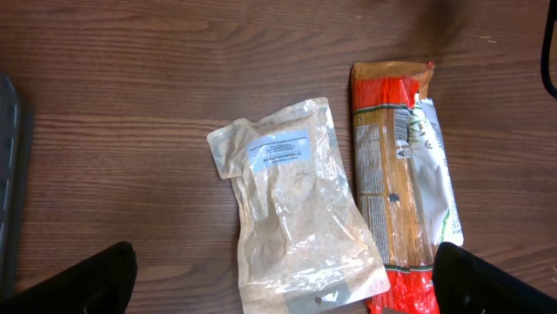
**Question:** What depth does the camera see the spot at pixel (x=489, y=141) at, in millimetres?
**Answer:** 403 mm

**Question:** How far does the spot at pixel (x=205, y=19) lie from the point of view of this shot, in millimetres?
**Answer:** 346 mm

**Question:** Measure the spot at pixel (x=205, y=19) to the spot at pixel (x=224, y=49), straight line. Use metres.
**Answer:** 0.044 m

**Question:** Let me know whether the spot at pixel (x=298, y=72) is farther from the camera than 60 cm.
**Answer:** Nope

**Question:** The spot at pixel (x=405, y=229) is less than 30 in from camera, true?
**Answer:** Yep

